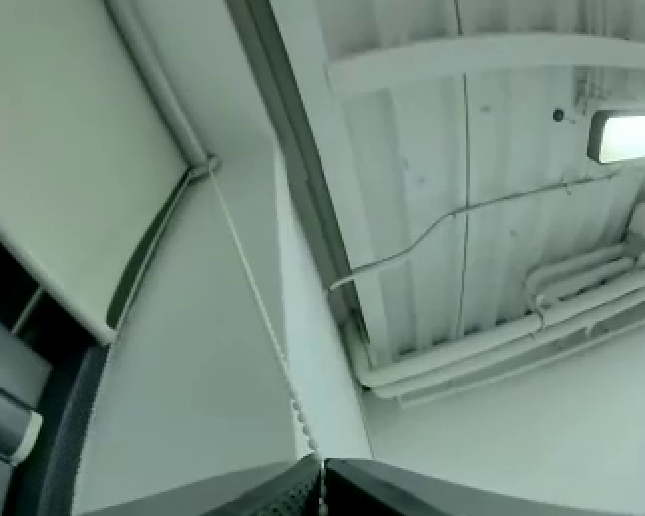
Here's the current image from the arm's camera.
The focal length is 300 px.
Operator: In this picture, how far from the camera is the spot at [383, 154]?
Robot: I'd say 1125 millimeters.
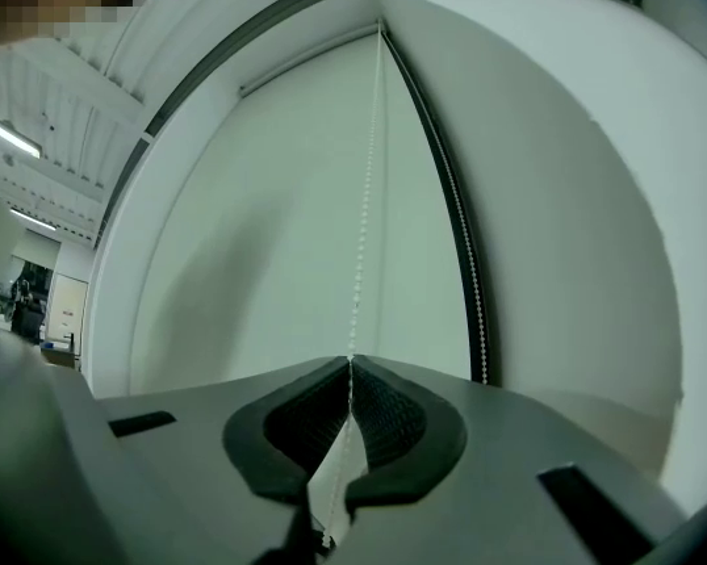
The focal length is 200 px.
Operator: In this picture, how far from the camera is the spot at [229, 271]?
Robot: I'd say 352 millimeters.
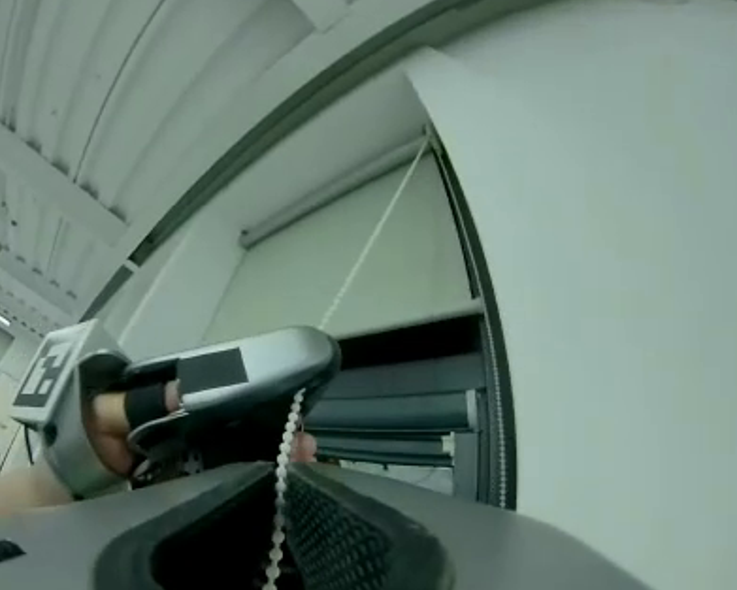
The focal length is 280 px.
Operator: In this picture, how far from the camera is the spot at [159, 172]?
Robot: I'd say 1145 millimeters.
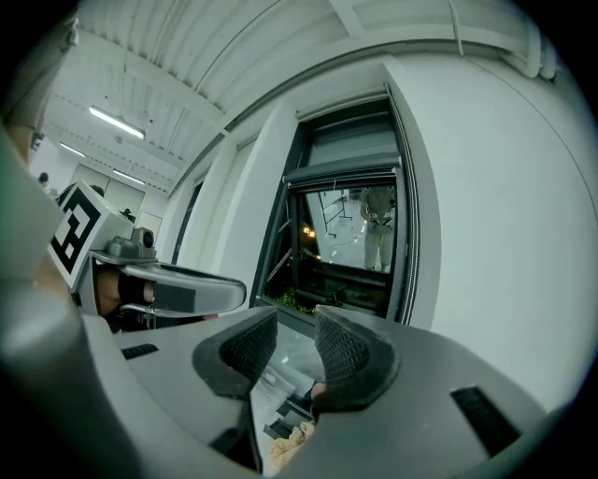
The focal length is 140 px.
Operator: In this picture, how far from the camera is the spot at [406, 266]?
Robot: I'd say 438 millimeters.
